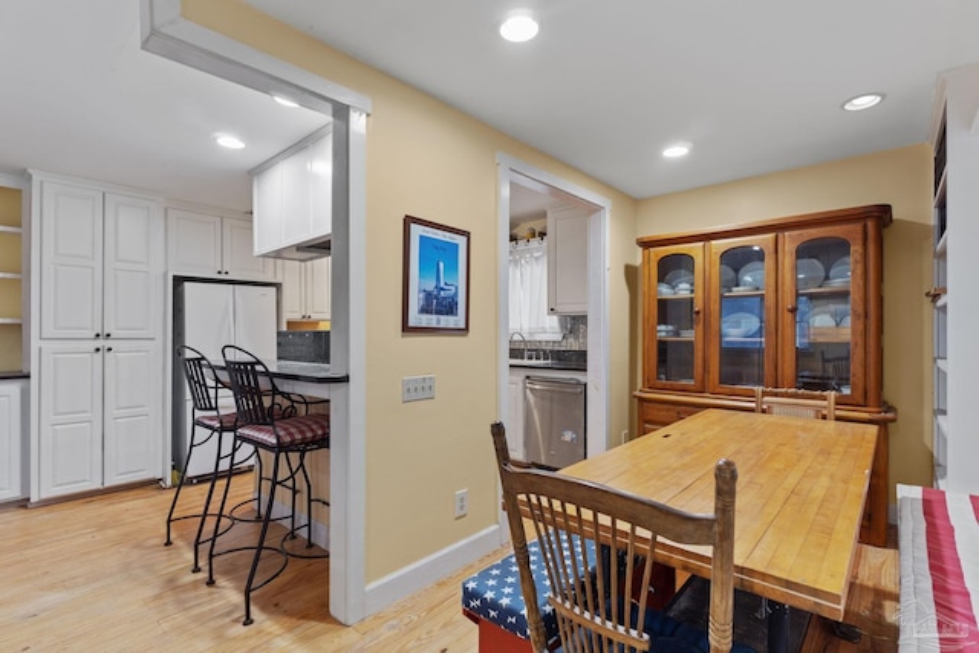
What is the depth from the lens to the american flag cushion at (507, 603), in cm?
135.6
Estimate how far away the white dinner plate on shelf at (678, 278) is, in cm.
353.7
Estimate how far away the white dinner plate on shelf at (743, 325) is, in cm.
326.0
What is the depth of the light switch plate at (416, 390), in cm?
223.2
